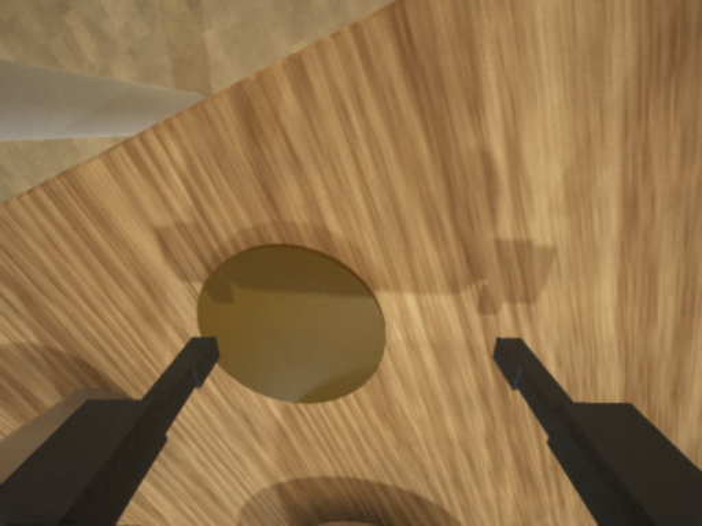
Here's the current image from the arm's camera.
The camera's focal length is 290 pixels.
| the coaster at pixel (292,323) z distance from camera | 132mm |
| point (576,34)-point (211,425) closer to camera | Point (576,34) |
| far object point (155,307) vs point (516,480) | Point (516,480) |
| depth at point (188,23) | 658mm |
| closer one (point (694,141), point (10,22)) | Point (694,141) |
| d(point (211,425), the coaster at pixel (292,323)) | 99mm |
